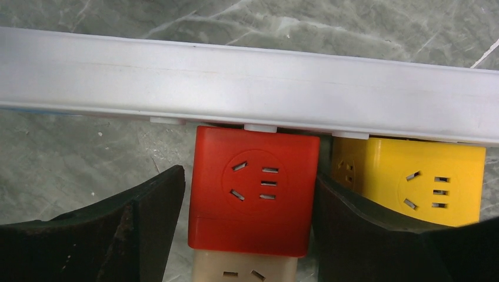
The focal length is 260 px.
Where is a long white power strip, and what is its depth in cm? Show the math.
Pixel: (165, 81)
Opposite edges: (246, 124), (252, 48)
Size in pixels = √((252 − 246)² + (124 − 48)²) = 76 px
Real size ≈ 3.0 cm
Depth = focal length × real size / size in pixels = 260 × 3.0 / 76 = 10.3 cm
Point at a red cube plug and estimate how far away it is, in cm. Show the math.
Pixel: (255, 167)
Opposite edges: (192, 186), (312, 198)
Size in pixels = √((312 − 192)² + (198 − 186)²) = 121 px
Real size ≈ 5.6 cm
Depth = focal length × real size / size in pixels = 260 × 5.6 / 121 = 12.0 cm
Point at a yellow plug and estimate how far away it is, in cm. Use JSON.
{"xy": [420, 176], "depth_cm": 12.2}
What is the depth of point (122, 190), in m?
0.18
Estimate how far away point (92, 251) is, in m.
0.07
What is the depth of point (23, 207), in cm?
18.4
